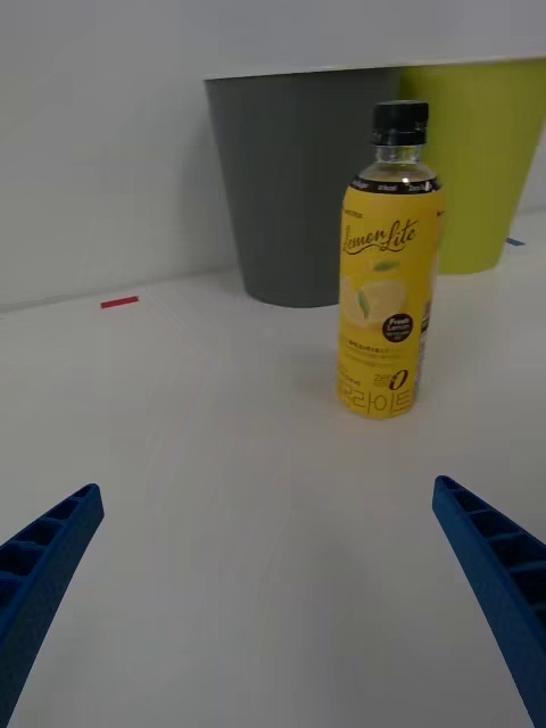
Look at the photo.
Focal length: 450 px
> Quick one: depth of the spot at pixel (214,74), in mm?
approx. 508 millimeters
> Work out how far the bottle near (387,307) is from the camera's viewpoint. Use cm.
approx. 28.8 centimeters
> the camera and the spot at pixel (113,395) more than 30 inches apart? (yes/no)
no
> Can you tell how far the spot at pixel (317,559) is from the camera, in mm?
approx. 237 millimeters
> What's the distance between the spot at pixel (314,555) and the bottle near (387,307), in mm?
approx. 156 millimeters
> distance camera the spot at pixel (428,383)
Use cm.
approx. 37.3 centimeters
